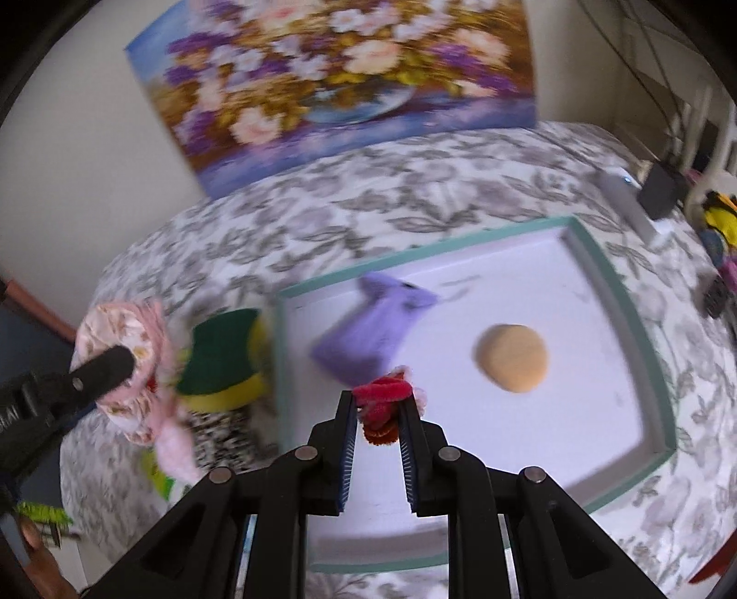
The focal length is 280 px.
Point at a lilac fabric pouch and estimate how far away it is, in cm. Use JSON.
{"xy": [357, 352], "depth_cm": 20.9}
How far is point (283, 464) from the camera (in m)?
0.070
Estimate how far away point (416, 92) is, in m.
0.306
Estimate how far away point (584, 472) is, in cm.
14.6
